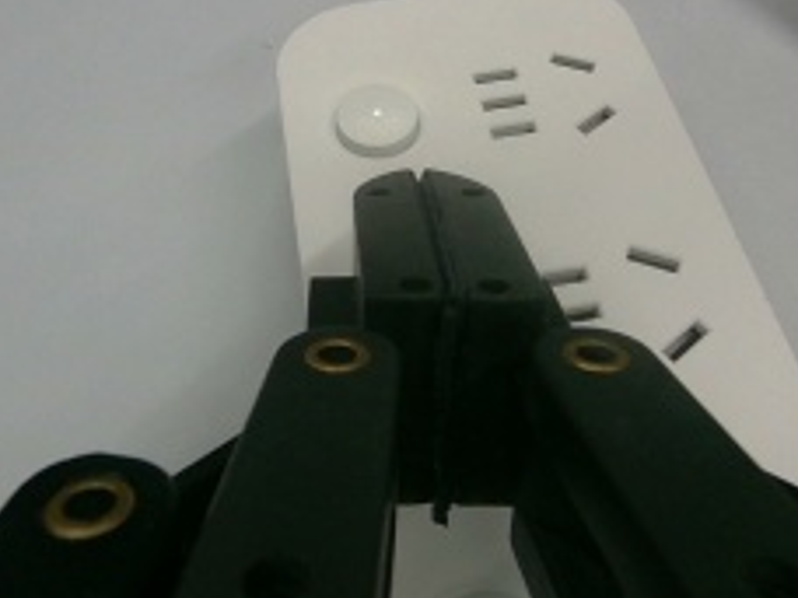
Which direction, left or right in the image, do you nudge the white round button at (379, 124) to move it farther from the white power strip?
left
To turn away from the white power strip, should the wrist camera pan right or left?
left
